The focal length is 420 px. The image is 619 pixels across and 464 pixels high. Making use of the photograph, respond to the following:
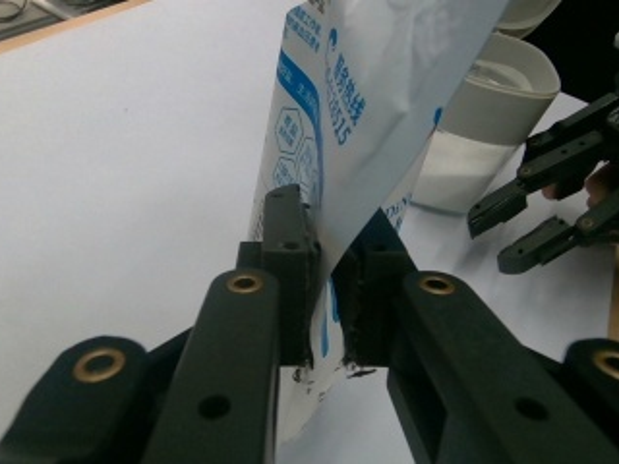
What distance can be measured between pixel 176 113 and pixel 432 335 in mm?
320

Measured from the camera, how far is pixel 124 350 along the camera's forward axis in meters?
0.060

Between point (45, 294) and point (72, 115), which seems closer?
point (45, 294)

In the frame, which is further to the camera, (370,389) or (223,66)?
(223,66)

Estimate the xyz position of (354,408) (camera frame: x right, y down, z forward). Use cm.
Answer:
(2.3, 8.9, 21.3)

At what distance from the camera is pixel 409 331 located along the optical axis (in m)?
0.072

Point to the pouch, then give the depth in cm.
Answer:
[382,87], 8.0 cm

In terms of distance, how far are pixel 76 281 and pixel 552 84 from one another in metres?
0.302

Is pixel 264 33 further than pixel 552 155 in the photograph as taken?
Yes

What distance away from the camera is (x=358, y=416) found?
211 mm

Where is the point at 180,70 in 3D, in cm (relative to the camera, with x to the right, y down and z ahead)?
(-11.8, -14.7, 37.6)

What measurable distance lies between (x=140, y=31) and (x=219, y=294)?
1.392ft

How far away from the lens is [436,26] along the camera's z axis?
0.071 meters

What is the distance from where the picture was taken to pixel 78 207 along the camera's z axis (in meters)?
0.257

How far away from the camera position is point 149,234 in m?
0.255

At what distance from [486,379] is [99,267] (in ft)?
0.748

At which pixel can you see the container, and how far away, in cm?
(486,136), 26.3 cm

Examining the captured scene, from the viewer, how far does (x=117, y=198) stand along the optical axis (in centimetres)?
26.8

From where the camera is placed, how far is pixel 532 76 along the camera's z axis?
0.929ft
